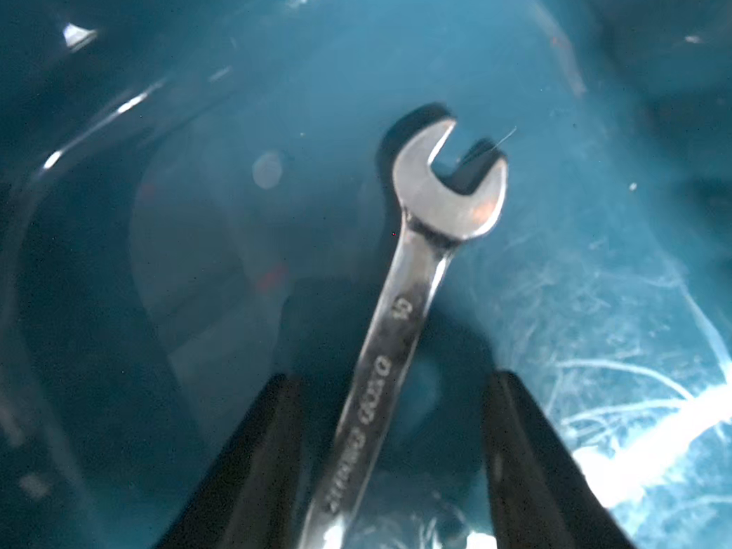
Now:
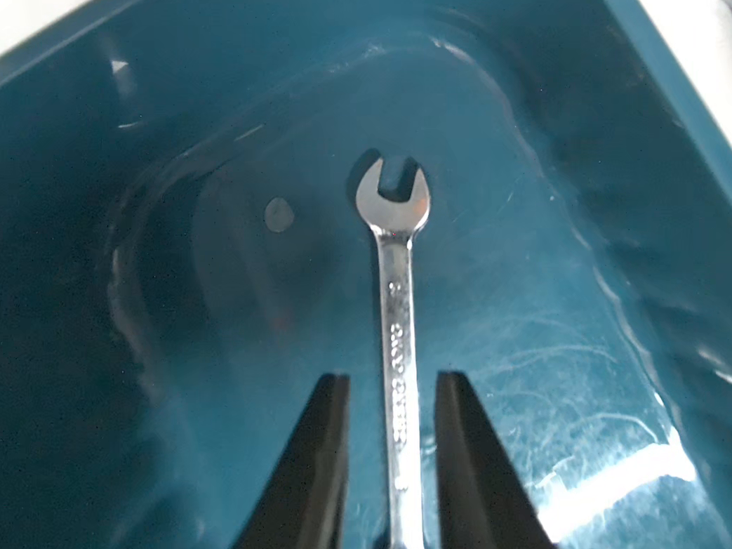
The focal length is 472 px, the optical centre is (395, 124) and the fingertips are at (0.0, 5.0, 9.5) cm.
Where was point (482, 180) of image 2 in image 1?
[536, 162]
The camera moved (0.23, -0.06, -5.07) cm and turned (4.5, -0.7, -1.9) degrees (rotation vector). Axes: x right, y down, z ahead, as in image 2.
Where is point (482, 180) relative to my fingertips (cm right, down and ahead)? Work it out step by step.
Match in image 1: (536, 162)
Lens distortion: small
With the camera's turn undone = (536, 162) rotated by (-4.5, 0.7, 1.9) degrees = (542, 205)
Shift in x = 542 − 482 = 60 px
Pixels from centre = 542 − 395 = 147 px
Depth = (focal length × move right − pixels from centre × move ahead) ÷ shift = (472 × 0.23 − 147 × (-5.07)) ÷ 60 = (108.56 − (-745.29)) ÷ 60 = 853.85 ÷ 60 = 14.2 cm
Right of the camera = (x − centre x) × depth ÷ focal length = (482 − 395) × 14.2 ÷ 472 = 2.6 cm
Down from the camera = (y − centre y) × depth ÷ focal length = (180 − 124) × 14.2 ÷ 472 = 1.7 cm
Offset = (right, down, depth) − fingertips = (2.6, 1.7, 14.2) − (0.0, 5.0, 9.5) = (2.6, -3.3, 4.7) cm
Between the fingers? no
